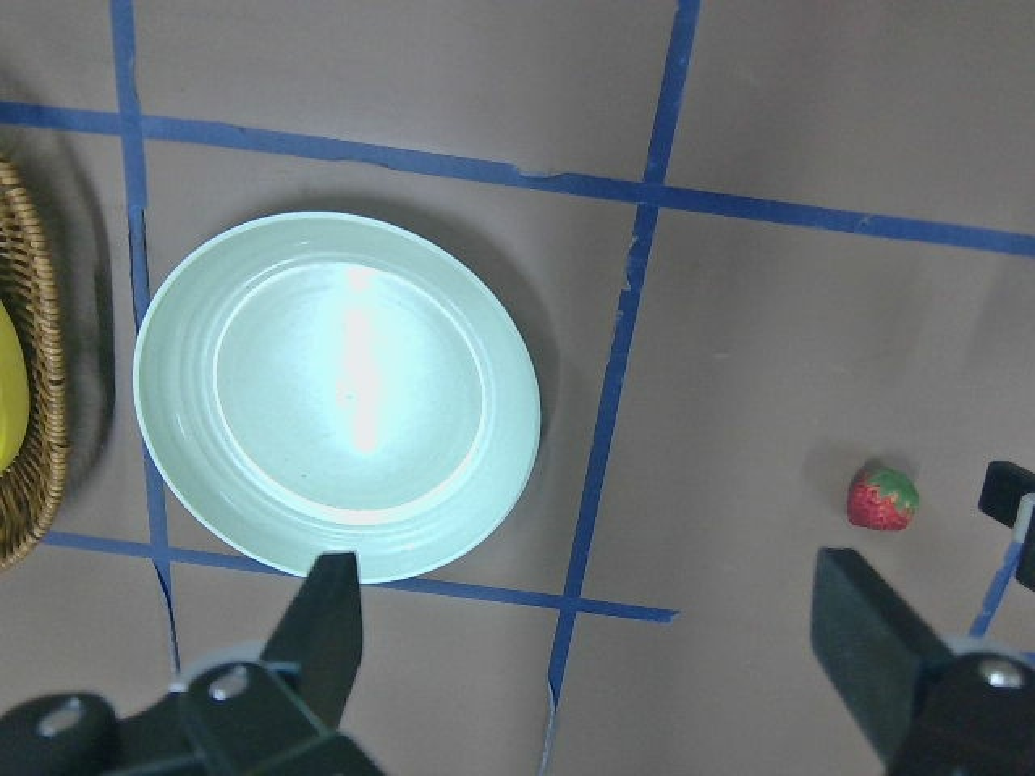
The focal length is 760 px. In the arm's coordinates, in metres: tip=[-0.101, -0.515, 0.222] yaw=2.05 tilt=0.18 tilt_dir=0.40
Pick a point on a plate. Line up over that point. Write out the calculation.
Plate: pixel (335, 392)
Where the gripper would land: (568, 295)
Offset right in the picture ≈ -0.117 m
Offset up in the picture ≈ -0.047 m
Picture right, in the arm's axes = (cos(yaw), sin(yaw)) = (cos(2.05), sin(2.05)) = (-0.461, 0.887)
Picture up, in the arm's axes = (-sin(yaw), cos(yaw)) = (-0.887, -0.461)
Move = offset right × picture right + offset up × picture up = -0.117 × (-0.461, 0.887) + (-0.047) × (-0.887, -0.461) = (0.096, -0.082) m
New position = tip + move = (-0.101, -0.515) + (0.096, -0.082) = (-0.005, -0.597) m
Distance to move = √(0.096² + (-0.082)²) = 0.126 m
Already lined up (within 0.02 m)? 0.126 ≥ 0.02, so no
